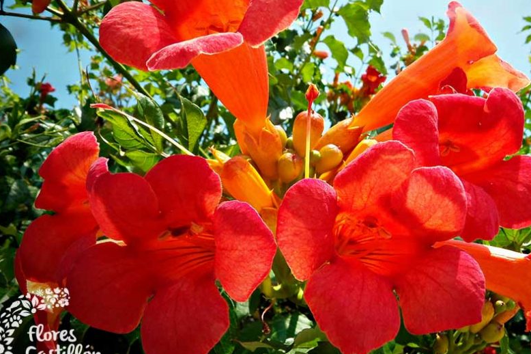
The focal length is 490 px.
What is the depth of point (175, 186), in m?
0.135
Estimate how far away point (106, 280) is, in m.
0.131
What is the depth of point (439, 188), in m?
0.128
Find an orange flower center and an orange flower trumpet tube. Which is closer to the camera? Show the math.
Orange flower center: at (374, 243), depth ≈ 15.5 cm
Orange flower trumpet tube: at (444, 72), depth ≈ 18.1 cm
Comparison: 15.5 < 18.1
Answer: orange flower center
